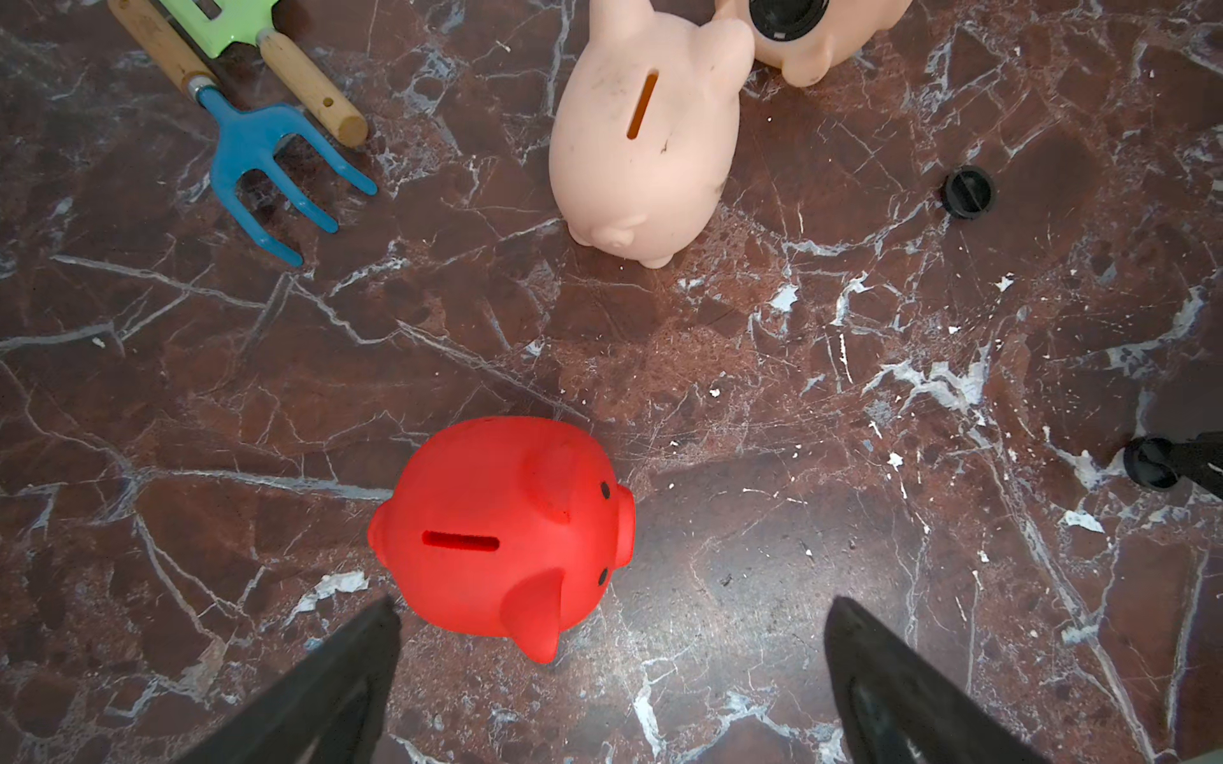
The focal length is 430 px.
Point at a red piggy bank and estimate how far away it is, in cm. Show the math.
Position in the image: (503, 529)
Opposite edges: (413, 456), (600, 598)
Apparent size = √((600 - 413)² + (598 - 456)²) = 235 px
Real size ≈ 10.4 cm
Distance from the camera = focal length × real size / apparent size = 430 × 10.4 / 235 = 19.0 cm
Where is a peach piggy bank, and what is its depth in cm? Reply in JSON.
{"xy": [647, 113], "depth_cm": 19.5}
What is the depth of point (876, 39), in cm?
31.3
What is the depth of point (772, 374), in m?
0.289
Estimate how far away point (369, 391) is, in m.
0.279
